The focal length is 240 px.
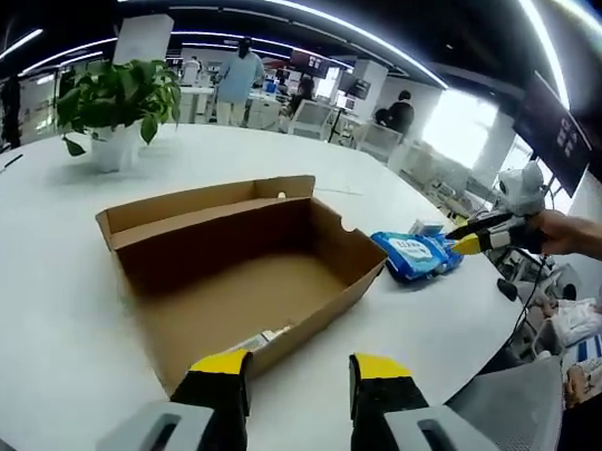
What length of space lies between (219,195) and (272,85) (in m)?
4.779

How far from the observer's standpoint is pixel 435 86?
398.2 centimetres

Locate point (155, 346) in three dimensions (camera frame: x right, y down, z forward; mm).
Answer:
(-155, 124, 188)

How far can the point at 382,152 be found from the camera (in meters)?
2.651

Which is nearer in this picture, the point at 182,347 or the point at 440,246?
the point at 182,347

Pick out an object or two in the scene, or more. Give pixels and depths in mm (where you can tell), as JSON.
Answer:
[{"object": "blue wipes pack", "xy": [410, 256], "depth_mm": 396}, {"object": "white counter", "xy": [23, 290]}, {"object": "open shoe box", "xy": [235, 278], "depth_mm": 303}]

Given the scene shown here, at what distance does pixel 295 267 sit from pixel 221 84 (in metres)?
2.659

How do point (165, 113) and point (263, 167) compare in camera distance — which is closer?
point (165, 113)

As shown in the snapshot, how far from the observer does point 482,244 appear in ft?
0.874

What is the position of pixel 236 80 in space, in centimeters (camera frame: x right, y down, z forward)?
(-70.9, -163.9, 220.6)

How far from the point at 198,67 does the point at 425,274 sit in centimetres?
554.9

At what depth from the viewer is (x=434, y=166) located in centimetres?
377.6

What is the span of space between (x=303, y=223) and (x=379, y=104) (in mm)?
6209

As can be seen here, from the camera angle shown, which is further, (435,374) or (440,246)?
(440,246)

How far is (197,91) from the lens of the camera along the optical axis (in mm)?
2530

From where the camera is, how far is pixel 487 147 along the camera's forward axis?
320.6 centimetres

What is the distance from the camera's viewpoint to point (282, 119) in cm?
276.7

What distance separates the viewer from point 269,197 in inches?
17.43
